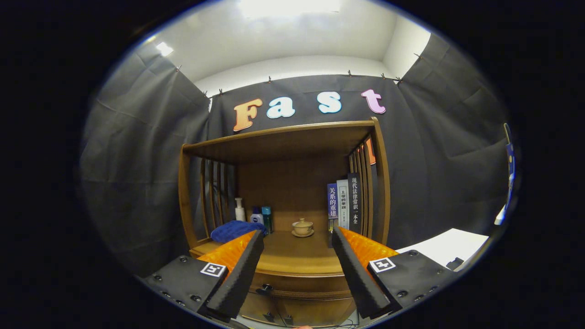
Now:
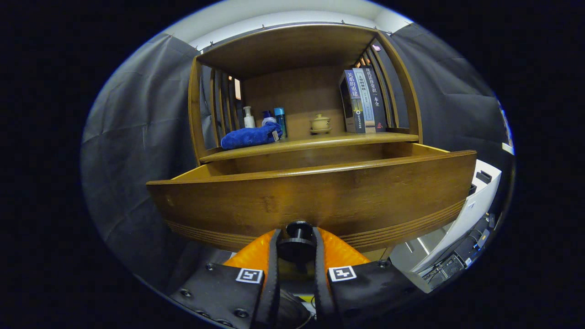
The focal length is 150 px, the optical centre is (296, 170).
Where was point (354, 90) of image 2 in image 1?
[333, 209]
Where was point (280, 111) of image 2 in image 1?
[267, 211]
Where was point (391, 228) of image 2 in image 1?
out of view
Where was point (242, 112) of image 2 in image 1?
[234, 203]
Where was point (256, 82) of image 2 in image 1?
[249, 170]
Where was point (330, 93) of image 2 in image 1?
[319, 189]
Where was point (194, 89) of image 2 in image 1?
[183, 191]
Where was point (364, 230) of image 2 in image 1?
out of view
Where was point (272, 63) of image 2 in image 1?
[263, 156]
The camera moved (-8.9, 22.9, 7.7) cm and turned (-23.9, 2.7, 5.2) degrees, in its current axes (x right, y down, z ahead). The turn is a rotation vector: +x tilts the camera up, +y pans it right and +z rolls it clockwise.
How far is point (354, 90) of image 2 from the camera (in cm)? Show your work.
Same point in image 1: (333, 209)
Lens distortion: too large to triangulate
Estimated depth: about 39.3 cm
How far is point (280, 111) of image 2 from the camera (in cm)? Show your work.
Same point in image 1: (267, 211)
Lens distortion: too large to triangulate
Estimated depth: about 60.2 cm
